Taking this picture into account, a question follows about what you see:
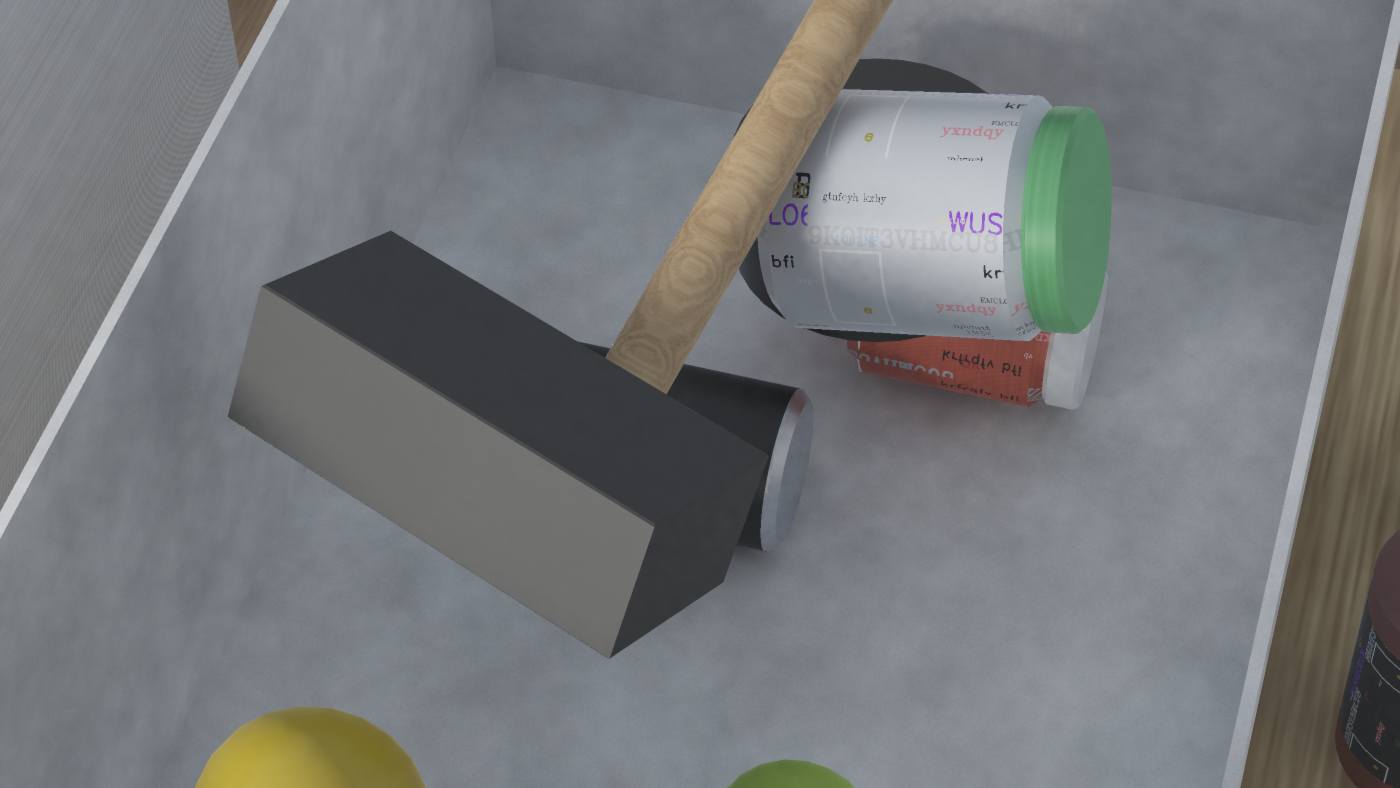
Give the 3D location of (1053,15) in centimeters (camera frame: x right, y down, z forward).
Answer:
(14.9, -15.9, 134.5)

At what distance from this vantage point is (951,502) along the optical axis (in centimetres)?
129.9

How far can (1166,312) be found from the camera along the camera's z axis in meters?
1.363

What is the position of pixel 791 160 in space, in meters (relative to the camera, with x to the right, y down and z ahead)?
(0.032, -0.083, 1.134)

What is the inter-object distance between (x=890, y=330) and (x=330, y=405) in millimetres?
221

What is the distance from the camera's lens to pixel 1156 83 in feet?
4.453

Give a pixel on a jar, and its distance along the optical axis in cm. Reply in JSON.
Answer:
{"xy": [944, 218], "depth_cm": 113.0}

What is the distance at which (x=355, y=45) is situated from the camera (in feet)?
4.146

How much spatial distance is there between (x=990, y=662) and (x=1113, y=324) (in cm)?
18.5

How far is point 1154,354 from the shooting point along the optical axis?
4.422ft

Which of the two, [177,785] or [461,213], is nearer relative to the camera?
[177,785]

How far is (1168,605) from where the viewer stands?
1264 mm

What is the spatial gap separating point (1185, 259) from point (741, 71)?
0.700 ft

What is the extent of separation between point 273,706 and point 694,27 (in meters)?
0.368

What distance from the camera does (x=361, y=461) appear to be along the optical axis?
1.070m

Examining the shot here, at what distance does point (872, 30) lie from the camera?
3.794ft

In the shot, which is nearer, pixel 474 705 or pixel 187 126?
pixel 474 705
